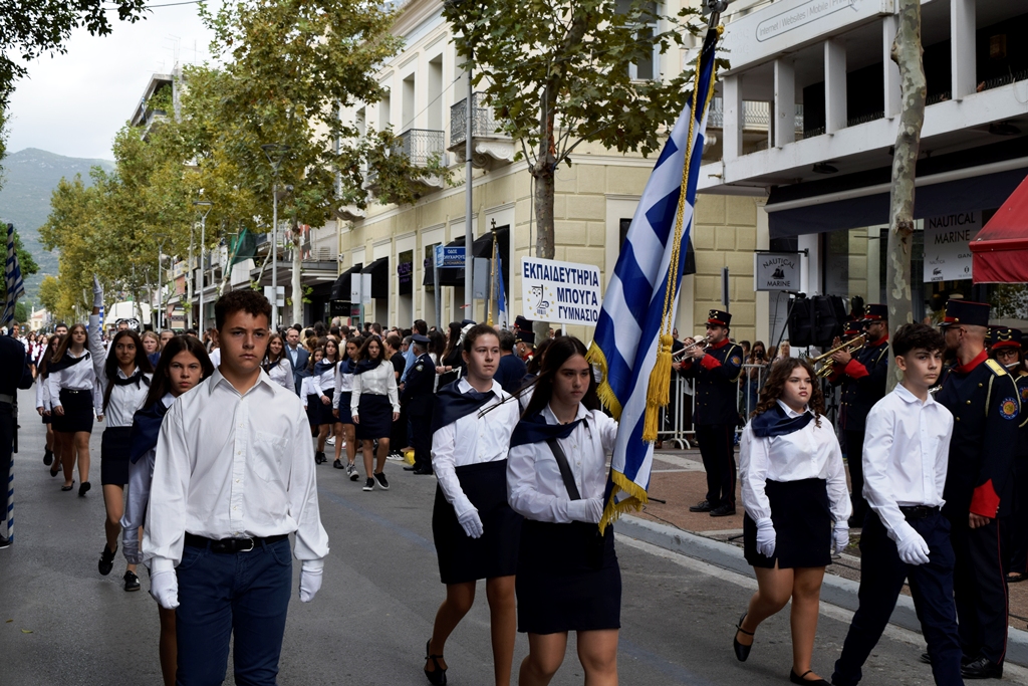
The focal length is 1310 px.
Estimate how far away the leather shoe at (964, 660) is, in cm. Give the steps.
Opposite edges: (920, 654), (973, 660)
True span across the line of sight ≈ 26.7 cm
Span in pixels = √((973 - 920)² + (660 - 654)²) = 53 px
Depth = focal length · true span / span in pixels = 1310 · 26.7 / 53 = 659.9 cm
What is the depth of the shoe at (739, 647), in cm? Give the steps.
Opposite edges: (746, 613), (737, 659)
True span across the line of sight ≈ 23.7 cm
Span in pixels = √((746 - 737)² + (659 - 613)²) = 47 px
Depth = focal length · true span / span in pixels = 1310 · 23.7 / 47 = 660.6 cm
